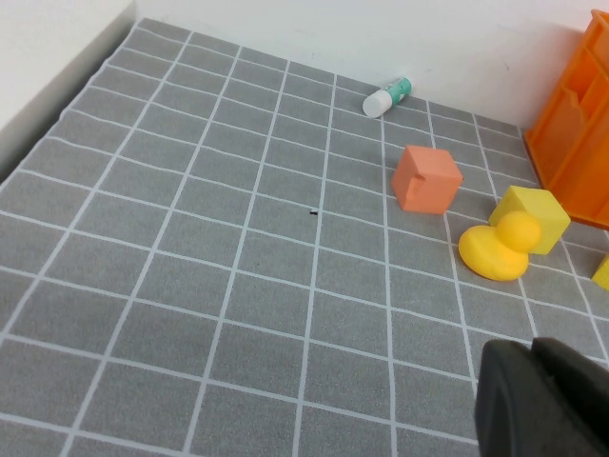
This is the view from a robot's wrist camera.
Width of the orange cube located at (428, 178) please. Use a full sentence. The orange cube located at (428, 178) has a width of 55 mm.
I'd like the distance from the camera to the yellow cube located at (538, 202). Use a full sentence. The yellow cube located at (538, 202) has a depth from the camera of 418 mm.
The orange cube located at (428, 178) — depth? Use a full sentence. By my estimate, the orange cube located at (428, 178) is 432 mm from the camera.
